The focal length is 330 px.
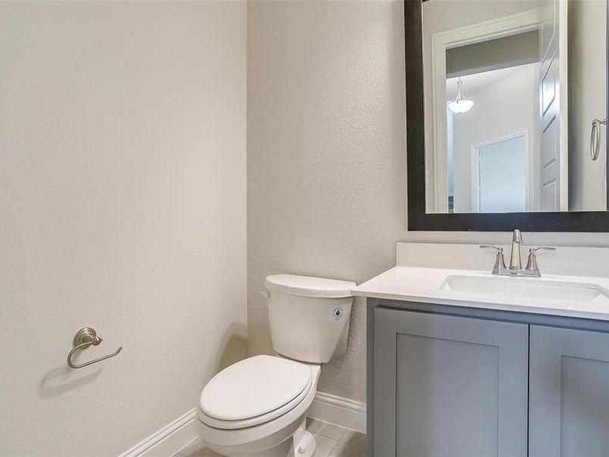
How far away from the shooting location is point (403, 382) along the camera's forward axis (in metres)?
0.93

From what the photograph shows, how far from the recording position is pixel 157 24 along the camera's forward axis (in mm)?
1327

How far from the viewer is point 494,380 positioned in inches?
32.5

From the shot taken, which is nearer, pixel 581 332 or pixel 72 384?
pixel 581 332

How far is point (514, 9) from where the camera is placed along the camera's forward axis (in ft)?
4.00

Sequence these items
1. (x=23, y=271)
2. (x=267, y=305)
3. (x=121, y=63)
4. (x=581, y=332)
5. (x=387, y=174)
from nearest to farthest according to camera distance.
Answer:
(x=581, y=332) < (x=23, y=271) < (x=121, y=63) < (x=387, y=174) < (x=267, y=305)

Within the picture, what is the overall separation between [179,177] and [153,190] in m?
0.14

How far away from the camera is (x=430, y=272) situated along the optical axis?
1.27 meters

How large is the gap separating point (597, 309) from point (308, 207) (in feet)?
3.79

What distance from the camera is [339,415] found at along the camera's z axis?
5.19ft

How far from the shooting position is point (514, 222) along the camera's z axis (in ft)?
3.99

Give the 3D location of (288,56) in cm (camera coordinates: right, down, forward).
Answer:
(-8, -89, 169)

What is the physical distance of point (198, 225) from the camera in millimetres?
1537

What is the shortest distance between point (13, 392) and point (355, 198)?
4.45ft

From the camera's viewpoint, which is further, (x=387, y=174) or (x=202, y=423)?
(x=387, y=174)

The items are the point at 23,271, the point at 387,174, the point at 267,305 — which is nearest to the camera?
the point at 23,271

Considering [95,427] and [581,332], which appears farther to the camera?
[95,427]

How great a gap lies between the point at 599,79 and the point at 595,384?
1.00 meters

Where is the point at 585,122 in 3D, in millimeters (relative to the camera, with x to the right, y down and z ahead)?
(983, -371, 1122)

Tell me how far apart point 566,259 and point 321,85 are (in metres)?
1.25

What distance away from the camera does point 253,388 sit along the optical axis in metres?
1.14

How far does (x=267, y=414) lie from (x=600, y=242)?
1258 mm

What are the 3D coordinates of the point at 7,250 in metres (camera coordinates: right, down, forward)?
(-0.83, 0.06, 0.93)
